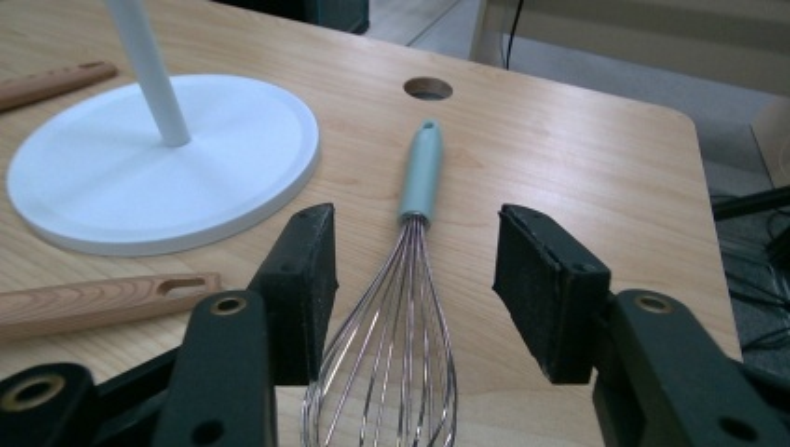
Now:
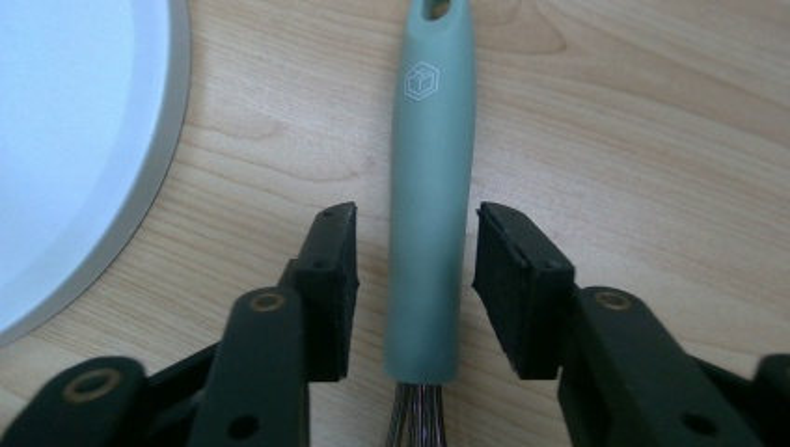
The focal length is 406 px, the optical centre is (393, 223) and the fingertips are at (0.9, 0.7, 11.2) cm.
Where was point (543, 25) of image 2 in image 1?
[470, 160]
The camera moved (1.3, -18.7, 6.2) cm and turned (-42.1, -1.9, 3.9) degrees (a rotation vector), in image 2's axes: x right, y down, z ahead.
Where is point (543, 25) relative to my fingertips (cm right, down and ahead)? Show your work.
Same point in image 1: (470, 160)
Lens distortion: small
Without the rotation = (470, 160) rotated by (42.1, 1.9, -3.9) degrees = (512, -291)
Parallax in y = -291 - 25 = -316 px
Pixels from centre = -291 - 223 = -514 px
Depth = (focal length · move down - pixels from centre · move ahead) / parallax = (406 · (-18.7) - (-514) · 6.2) / (-316) = (-7592.2 - (-3186.8)) / (-316) = -4405.4 / (-316) = 13.9 cm
Right of the camera = (x - centre x) · depth / focal length = (543 - 393) · 13.9 / 406 = 5.1 cm
Down from the camera = (y - centre y) · depth / focal length = (25 - 223) · 13.9 / 406 = -6.8 cm
Offset = (right, down, depth) - fingertips = (5.1, -6.8, 13.9) - (0.9, 0.7, 11.2) = (4.2, -7.5, 2.7) cm
Between the fingers? no
